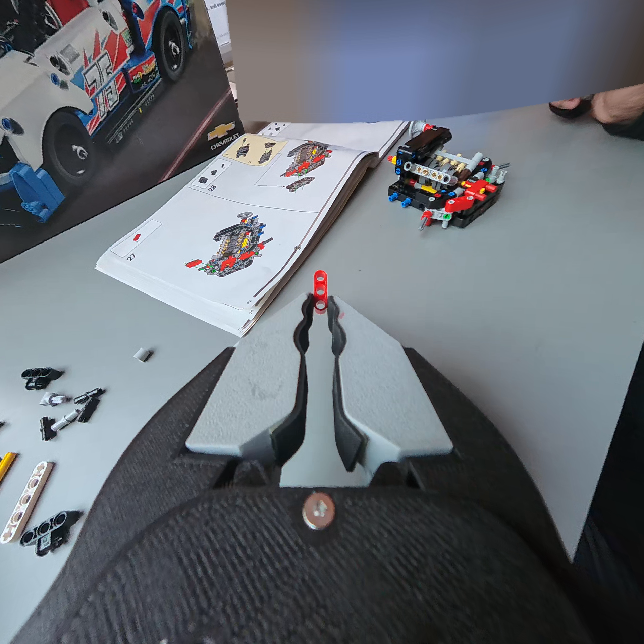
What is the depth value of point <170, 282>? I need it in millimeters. about 243 mm
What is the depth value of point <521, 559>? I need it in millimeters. about 45 mm
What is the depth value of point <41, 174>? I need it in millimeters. about 273 mm
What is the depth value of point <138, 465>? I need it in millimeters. about 60 mm
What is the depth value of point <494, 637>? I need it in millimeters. about 37 mm
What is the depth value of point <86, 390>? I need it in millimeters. about 195 mm
